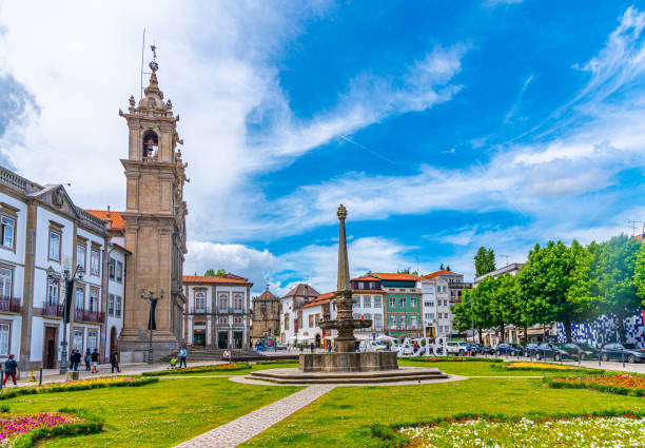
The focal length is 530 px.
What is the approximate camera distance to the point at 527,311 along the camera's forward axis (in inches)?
1874

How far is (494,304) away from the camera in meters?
59.9

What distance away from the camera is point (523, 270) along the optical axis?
49.3m

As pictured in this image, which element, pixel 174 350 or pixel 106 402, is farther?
pixel 174 350

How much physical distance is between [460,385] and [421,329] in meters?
62.6

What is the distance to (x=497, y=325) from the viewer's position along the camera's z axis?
6338cm

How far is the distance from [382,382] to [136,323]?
31.1m

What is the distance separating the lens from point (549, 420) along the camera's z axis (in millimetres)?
10484

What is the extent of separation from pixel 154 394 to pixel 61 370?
14.6 m

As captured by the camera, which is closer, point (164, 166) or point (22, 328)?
point (22, 328)

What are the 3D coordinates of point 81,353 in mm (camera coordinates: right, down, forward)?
(-17143, 9228, 37844)

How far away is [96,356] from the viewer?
31.2 m

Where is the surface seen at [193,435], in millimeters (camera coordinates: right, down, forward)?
(-2430, 3988, 10008)

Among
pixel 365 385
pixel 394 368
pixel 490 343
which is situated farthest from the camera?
pixel 490 343

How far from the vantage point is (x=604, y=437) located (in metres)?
8.84

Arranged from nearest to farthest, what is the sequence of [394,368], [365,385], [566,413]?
[566,413]
[365,385]
[394,368]

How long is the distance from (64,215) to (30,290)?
21.5 feet

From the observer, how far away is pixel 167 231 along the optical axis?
150ft

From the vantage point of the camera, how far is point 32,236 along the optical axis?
31.4 meters

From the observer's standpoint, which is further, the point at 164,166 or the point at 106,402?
the point at 164,166

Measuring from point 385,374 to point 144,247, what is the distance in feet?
103

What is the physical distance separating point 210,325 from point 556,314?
47643 mm

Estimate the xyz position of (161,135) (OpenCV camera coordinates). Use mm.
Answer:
(-14333, -7895, 47406)
